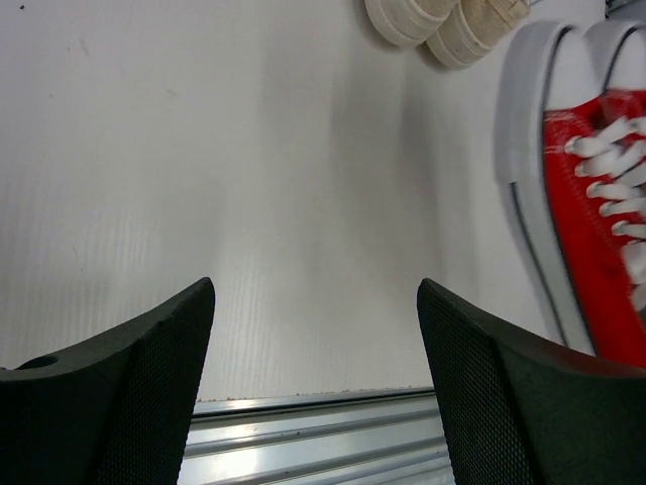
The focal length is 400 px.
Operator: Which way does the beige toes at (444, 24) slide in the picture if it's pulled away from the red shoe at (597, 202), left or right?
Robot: Left
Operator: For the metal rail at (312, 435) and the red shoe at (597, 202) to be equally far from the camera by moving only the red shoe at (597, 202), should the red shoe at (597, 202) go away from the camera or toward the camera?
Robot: Away from the camera
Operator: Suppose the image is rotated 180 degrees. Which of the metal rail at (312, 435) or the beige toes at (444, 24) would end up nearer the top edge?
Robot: The metal rail
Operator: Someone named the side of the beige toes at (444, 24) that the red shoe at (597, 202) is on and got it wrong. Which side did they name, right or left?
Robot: Left
